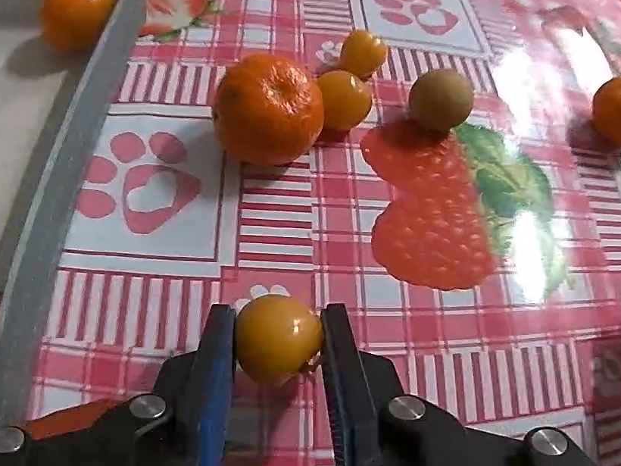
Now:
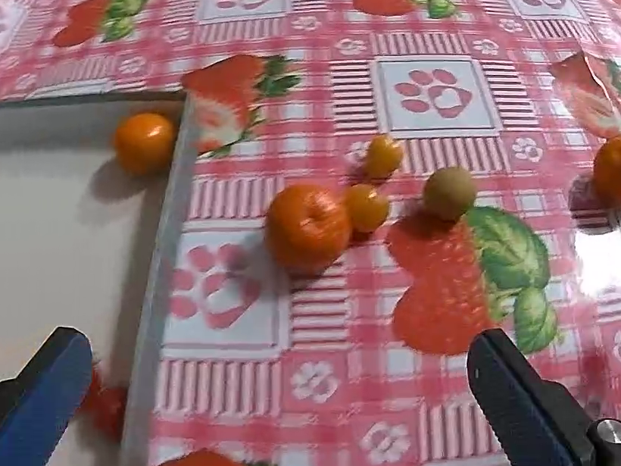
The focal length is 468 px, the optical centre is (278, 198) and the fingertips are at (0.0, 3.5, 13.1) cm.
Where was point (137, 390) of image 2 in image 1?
[16, 291]
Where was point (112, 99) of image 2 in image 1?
out of view
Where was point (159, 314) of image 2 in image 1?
[61, 195]
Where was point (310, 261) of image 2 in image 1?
[269, 151]
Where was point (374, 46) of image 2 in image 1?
out of view
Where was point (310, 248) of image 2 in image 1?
[272, 131]
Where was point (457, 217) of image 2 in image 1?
[446, 130]
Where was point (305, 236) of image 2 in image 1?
[269, 109]
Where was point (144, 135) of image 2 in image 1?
out of view
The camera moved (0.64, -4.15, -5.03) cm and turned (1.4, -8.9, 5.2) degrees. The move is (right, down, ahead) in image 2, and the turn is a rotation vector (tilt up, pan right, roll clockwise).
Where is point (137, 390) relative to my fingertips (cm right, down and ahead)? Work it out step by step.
Same point in image 1: (16, 291)
Lens distortion: too large to triangulate
Depth by eye ≈ 16.4 cm
Right of the camera ≈ -5.5 cm
Down from the camera ≈ 7.4 cm
Offset = (right, down, depth) − fingertips = (-5.5, 7.4, 16.4) − (0.0, 3.5, 13.1) = (-5.5, 3.9, 3.3) cm
Between the fingers? no
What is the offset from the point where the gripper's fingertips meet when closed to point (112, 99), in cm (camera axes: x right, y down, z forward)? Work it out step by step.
Same point in image 1: out of view, so can't triangulate
Depth by eye ≈ 25.7 cm
Right of the camera ≈ -9.7 cm
Down from the camera ≈ -5.8 cm
Offset = (right, down, depth) − fingertips = (-9.7, -5.8, 25.7) − (0.0, 3.5, 13.1) = (-9.7, -9.3, 12.6) cm
Between the fingers? no
